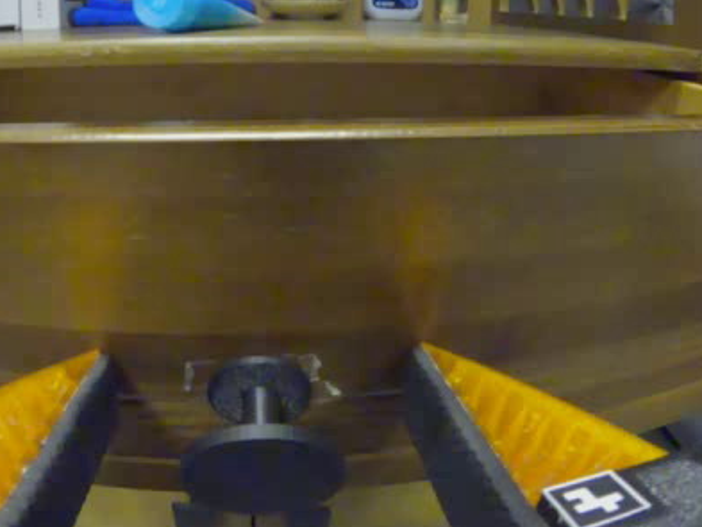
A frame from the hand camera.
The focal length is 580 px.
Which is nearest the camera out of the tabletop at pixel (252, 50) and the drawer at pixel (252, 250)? the drawer
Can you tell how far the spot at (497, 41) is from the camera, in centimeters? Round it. about 25 centimeters
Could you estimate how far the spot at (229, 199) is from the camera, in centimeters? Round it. about 12 centimeters
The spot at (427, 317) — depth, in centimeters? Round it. about 15 centimeters
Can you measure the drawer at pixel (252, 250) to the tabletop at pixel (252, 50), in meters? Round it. about 0.14 meters
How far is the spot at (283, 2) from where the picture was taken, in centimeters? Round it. about 47 centimeters
